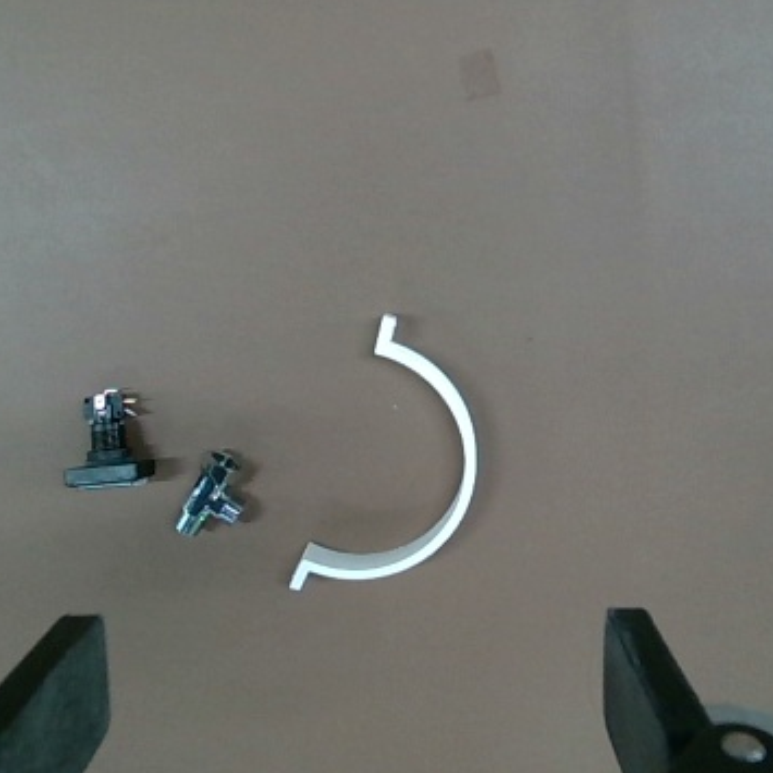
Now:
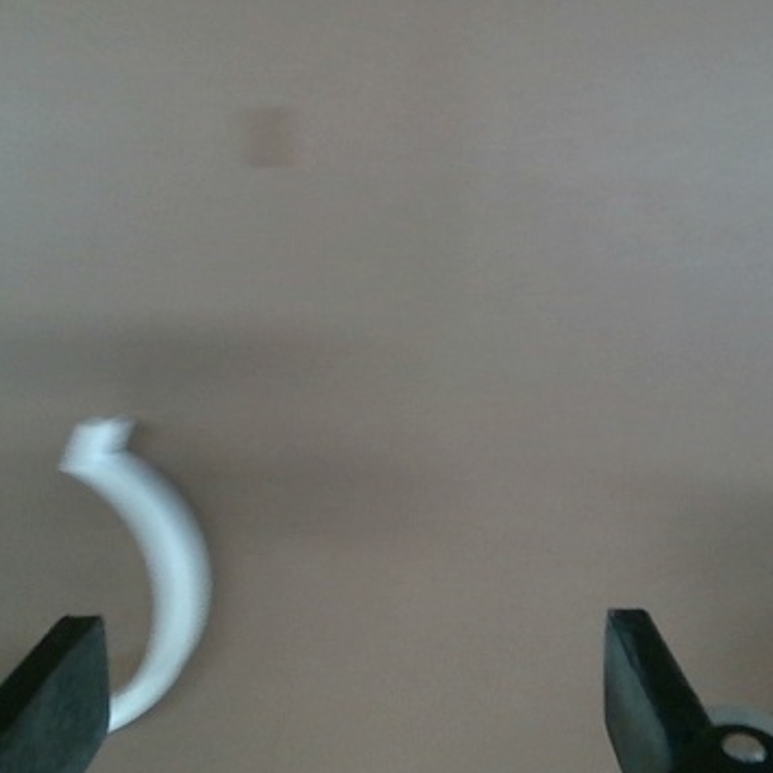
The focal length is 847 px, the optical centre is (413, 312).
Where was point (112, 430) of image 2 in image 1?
[393, 322]
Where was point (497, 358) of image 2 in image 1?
[684, 213]
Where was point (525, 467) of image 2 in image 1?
[720, 294]
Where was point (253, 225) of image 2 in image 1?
[478, 144]
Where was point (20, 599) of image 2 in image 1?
[340, 470]
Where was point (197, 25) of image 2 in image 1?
out of view
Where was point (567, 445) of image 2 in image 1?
[750, 271]
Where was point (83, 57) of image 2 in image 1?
[327, 39]
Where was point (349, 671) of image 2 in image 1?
[606, 482]
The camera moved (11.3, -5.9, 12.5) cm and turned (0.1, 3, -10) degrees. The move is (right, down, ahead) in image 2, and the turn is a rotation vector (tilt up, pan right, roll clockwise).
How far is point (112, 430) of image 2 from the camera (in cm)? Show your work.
In image 1: (393, 322)
Lens distortion: small
Without the rotation = (393, 322) rotated by (-0.1, -3, 10) degrees = (347, 316)
Parallax in x = 347 - 112 = 235 px
Pixels from centre = 347 - 413 = -66 px
Depth = (focal length * move right - pixels from centre * move ahead) / parallax = (847 * 11.3 - (-66) * 12.5) / 235 = (9571.1 - (-825)) / 235 = 10396.1 / 235 = 44.2 cm
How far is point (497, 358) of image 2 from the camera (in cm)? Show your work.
In image 1: (684, 213)
Lens distortion: small
Without the rotation = (684, 213) rotated by (-0.1, -3, 10) degrees = (649, 260)
Parallax in x = 649 - 497 = 152 px
Pixels from centre = 649 - 413 = 236 px
Depth = (focal length * move right - pixels from centre * move ahead) / parallax = (847 * 11.3 - 236 * 12.5) / 152 = (9571.1 - 2950) / 152 = 6621.1 / 152 = 43.6 cm
